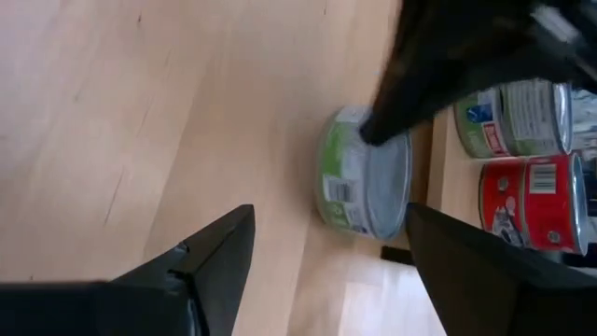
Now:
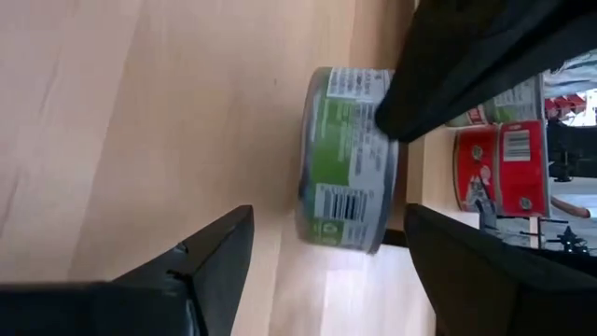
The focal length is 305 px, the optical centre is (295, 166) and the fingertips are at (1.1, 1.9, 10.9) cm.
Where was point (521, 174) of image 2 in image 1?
[548, 206]
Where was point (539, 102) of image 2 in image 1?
[559, 137]
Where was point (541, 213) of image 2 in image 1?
[571, 248]
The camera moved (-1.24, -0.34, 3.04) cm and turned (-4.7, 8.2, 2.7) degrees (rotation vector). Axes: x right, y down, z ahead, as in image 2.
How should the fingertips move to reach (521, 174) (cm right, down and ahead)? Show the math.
Match in image 1: (548, 206)
Lens distortion: small
Corrected for the turn = (548, 206) rotated by (4.7, -8.2, -2.7) degrees = (481, 168)
Shift in x = 481 − 521 = -40 px
Pixels from centre = 481 − 295 = 186 px
Depth = (focal length × move right − pixels from centre × move ahead) / shift = (305 × (-1.24) − 186 × 3.04) / (-40) = (-378.2 − 565.44) / (-40) = -943.64 / (-40) = 23.6 cm
Right of the camera ≈ 17.7 cm
Down from the camera ≈ 0.6 cm
From the fingertips = (right, down, depth) − fingertips = (17.7, 0.6, 23.6) − (1.1, 1.9, 10.9) = (16.6, -1.3, 12.7) cm
Would closing now pinch that exact spot? no
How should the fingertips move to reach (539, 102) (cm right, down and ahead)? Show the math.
Match in image 1: (559, 137)
Lens distortion: small
Corrected for the turn = (559, 137) rotated by (4.7, -8.2, -2.7) degrees = (491, 105)
Shift in x = 491 − 539 = -48 px
Pixels from centre = 491 − 295 = 196 px
Depth = (focal length × move right − pixels from centre × move ahead) / shift = (305 × (-1.24) − 196 × 3.04) / (-48) = (-378.2 − 595.84) / (-48) = -974.04 / (-48) = 20.3 cm
Right of the camera ≈ 16.5 cm
Down from the camera ≈ -4.3 cm
From the fingertips = (right, down, depth) − fingertips = (16.5, -4.3, 20.3) − (1.1, 1.9, 10.9) = (15.4, -6.2, 9.4) cm
Would closing now pinch that exact spot? no
